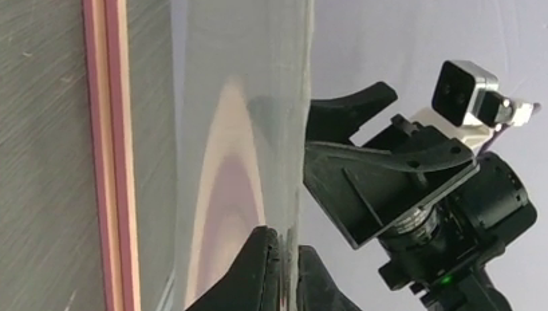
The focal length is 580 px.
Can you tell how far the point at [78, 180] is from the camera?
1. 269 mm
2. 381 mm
2
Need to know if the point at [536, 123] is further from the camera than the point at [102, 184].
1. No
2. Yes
2
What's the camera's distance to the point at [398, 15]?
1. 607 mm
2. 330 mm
1
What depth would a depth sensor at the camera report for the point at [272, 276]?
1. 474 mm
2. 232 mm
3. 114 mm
3
